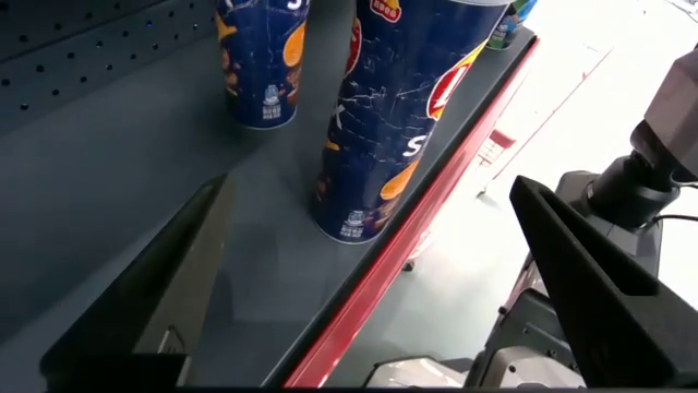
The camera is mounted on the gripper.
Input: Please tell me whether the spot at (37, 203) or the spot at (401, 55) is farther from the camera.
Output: Looks like the spot at (37, 203).
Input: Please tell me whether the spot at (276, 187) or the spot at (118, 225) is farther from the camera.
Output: Looks like the spot at (276, 187).
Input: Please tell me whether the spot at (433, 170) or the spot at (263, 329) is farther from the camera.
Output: Looks like the spot at (433, 170).
